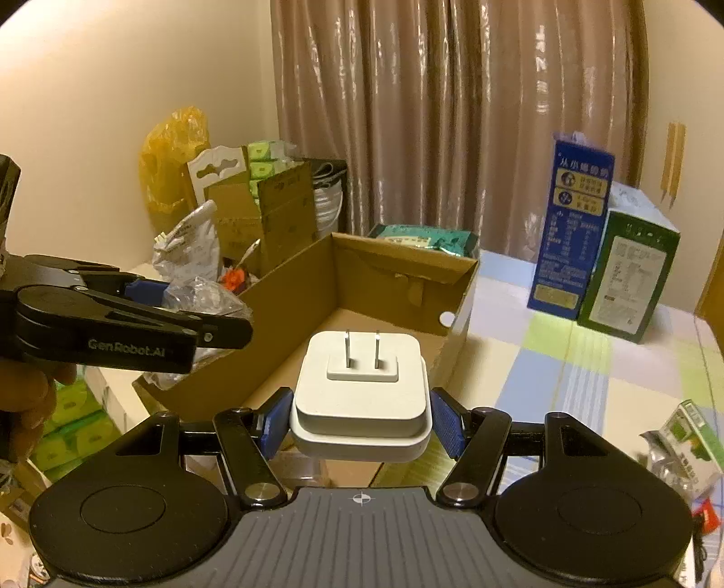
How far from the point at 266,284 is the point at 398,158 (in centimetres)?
136.2

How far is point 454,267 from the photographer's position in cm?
40.4

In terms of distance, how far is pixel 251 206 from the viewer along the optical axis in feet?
3.606

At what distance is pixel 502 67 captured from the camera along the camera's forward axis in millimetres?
1033

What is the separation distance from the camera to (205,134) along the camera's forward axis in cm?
126.1

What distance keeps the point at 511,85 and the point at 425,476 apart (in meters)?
1.459

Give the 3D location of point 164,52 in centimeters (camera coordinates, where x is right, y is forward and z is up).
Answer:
(-92.8, 103.7, 123.4)

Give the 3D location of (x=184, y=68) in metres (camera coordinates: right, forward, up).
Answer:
(-0.868, 1.173, 1.209)

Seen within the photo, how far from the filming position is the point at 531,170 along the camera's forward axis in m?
1.227

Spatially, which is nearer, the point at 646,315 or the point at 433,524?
the point at 433,524

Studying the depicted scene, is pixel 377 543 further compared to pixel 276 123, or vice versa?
pixel 276 123

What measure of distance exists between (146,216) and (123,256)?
22.1cm

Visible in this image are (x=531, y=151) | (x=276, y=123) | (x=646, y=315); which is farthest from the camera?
(x=276, y=123)

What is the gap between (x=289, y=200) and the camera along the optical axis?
125.6 cm

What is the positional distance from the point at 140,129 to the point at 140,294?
1513 mm

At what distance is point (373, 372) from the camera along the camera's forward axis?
0.127 meters

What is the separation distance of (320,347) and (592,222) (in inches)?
17.95

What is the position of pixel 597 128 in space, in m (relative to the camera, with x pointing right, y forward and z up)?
(0.933, 0.942, 0.730)

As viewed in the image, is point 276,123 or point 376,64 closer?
point 376,64

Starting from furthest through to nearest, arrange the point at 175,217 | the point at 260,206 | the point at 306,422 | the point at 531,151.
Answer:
the point at 175,217, the point at 531,151, the point at 260,206, the point at 306,422

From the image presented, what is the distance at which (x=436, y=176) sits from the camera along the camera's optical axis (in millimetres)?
1461

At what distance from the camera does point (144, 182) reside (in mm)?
1224

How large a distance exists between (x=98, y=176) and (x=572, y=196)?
164.2 centimetres
